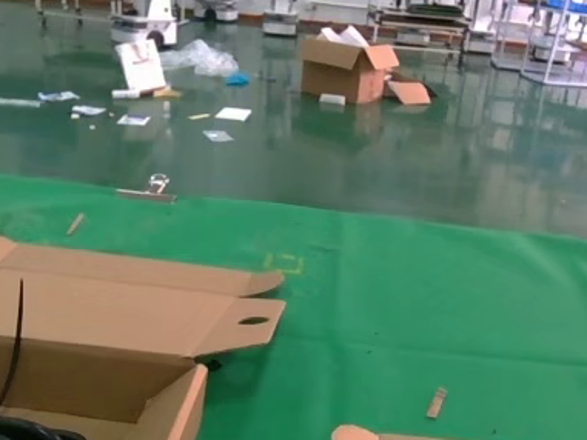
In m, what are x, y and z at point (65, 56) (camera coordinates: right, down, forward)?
(-1.692, -1.220, 4.593)

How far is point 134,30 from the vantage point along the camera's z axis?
5122 millimetres

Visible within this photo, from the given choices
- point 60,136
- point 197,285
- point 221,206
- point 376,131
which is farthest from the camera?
point 376,131

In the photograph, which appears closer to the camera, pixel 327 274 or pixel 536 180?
pixel 327 274

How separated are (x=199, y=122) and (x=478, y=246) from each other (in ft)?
9.82

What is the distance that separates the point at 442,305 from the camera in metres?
0.56

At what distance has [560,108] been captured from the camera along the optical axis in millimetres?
4600

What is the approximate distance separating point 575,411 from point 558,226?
2.49m

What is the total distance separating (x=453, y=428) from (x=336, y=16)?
627.3 cm

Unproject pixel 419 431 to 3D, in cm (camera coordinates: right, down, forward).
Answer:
(8.6, 14.5, 40.6)

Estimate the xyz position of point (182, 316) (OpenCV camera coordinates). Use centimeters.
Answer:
(-8.6, 7.5, 47.4)

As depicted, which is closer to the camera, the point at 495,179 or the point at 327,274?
the point at 327,274

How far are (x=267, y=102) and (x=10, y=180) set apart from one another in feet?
10.94

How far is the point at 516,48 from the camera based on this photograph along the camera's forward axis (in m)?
5.79

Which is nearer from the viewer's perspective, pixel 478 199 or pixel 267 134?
pixel 478 199

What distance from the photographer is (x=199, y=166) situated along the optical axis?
9.579 feet

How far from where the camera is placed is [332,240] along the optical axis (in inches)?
26.43

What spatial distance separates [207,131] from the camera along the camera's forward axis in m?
3.39

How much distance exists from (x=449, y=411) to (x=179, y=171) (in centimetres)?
252.4

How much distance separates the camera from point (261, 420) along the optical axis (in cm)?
41.1

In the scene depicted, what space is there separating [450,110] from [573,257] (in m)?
3.79

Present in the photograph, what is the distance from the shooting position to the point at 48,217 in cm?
67.6

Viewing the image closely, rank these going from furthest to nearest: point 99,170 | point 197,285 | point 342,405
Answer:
point 99,170, point 197,285, point 342,405
